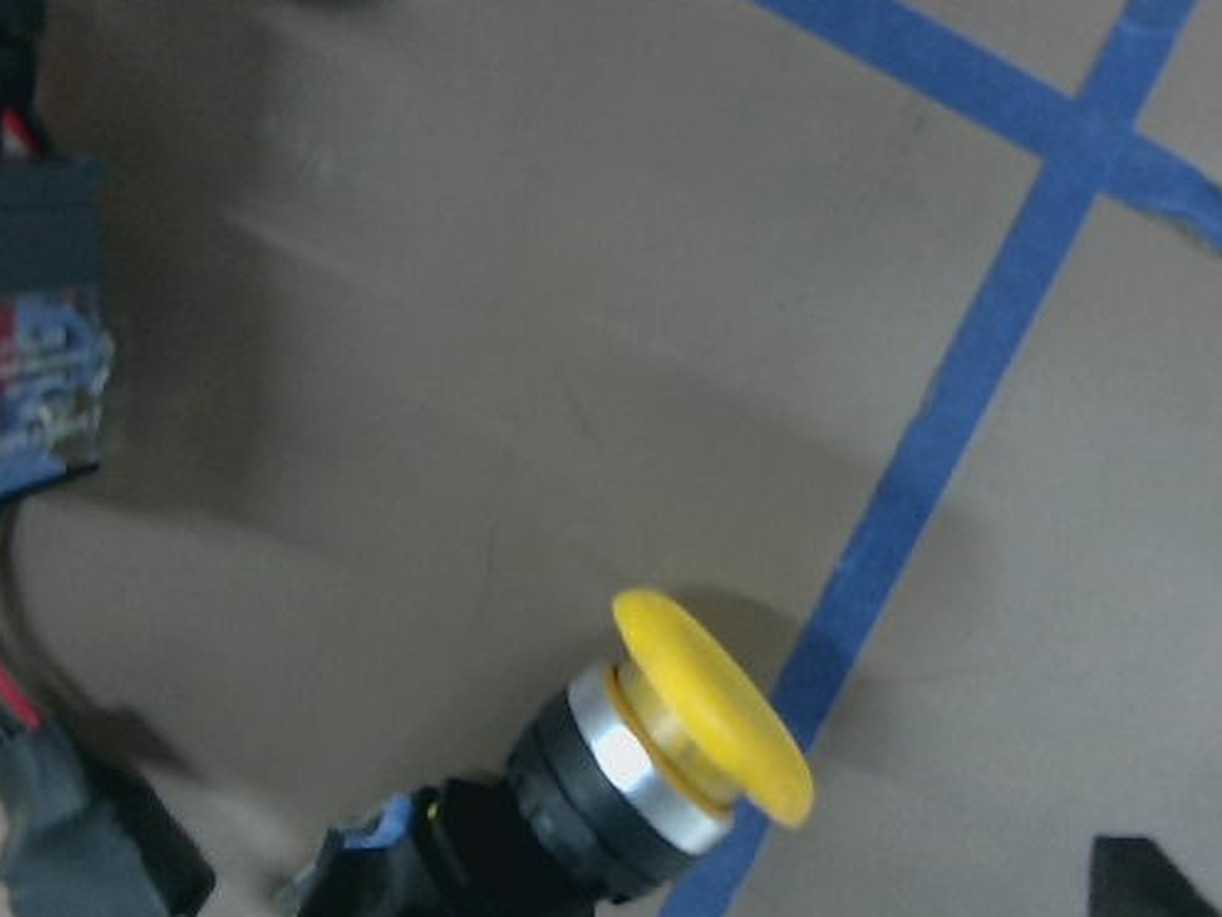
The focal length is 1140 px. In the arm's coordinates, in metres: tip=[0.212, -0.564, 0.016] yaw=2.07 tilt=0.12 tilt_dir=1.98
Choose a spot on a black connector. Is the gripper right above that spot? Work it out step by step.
Black connector: at (104, 873)
Where the gripper would land: (707, 806)
Gap right in the image ≈ -0.086 m
Gap up in the image ≈ 0.003 m
Image right, in the arm's axes = (cos(yaw), sin(yaw)) = (cos(2.07), sin(2.07)) = (-0.479, 0.878)
Image up, in the arm's axes = (-sin(yaw), cos(yaw)) = (-0.878, -0.479)
Move = gap right * image right + gap up * image up = -0.086 * (-0.479, 0.878) + 0.003 * (-0.878, -0.479) = (0.039, -0.077) m
Target = tip + move = (0.212, -0.564) + (0.039, -0.077) = (0.251, -0.641) m
Distance to move = sqrt(0.039^2 + (-0.077)^2) = 0.086 m
Lined up (within 0.02 m)? 0.086 >= 0.02, so no
